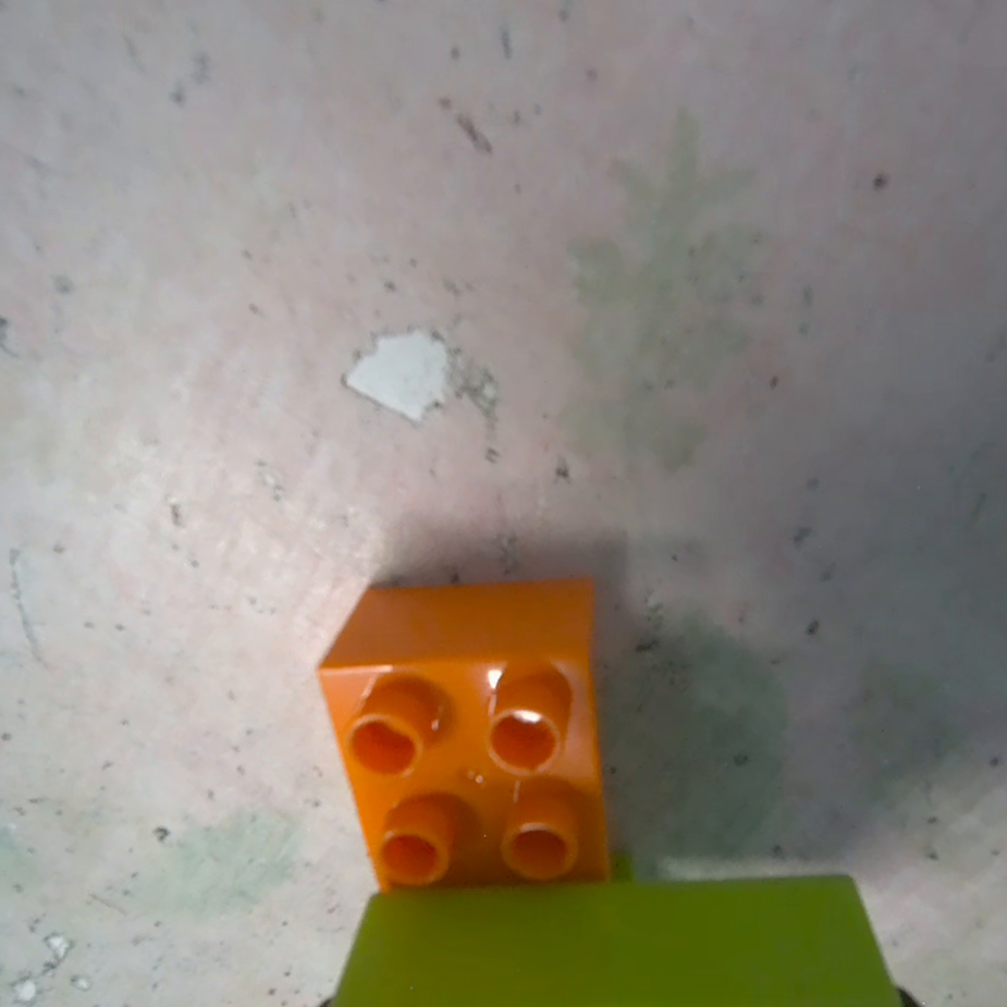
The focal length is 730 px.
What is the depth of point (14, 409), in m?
0.093
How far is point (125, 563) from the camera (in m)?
0.102
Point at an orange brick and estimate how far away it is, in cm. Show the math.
Pixel: (458, 670)
Endpoints: (338, 744), (596, 728)
Span in pixels = √((596 - 338)² + (744 - 728)²) = 258 px
Real span ≈ 3.0 cm
Distance = focal length · real span / span in pixels = 730 · 3.0 / 258 = 8.5 cm
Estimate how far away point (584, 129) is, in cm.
7.9
